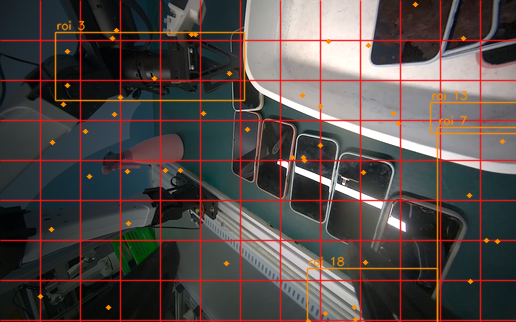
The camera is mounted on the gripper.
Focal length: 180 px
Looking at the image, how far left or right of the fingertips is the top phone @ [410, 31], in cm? 18.1 right
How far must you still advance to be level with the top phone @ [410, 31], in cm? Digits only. 19.3
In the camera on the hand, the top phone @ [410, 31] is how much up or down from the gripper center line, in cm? 11.3 up
